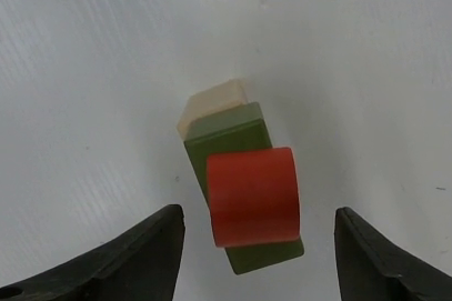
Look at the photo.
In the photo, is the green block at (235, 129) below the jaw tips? no
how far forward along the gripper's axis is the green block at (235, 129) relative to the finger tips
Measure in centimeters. about 2.7 centimeters
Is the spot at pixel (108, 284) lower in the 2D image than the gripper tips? yes
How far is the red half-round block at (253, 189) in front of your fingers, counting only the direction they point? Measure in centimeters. about 0.7 centimeters
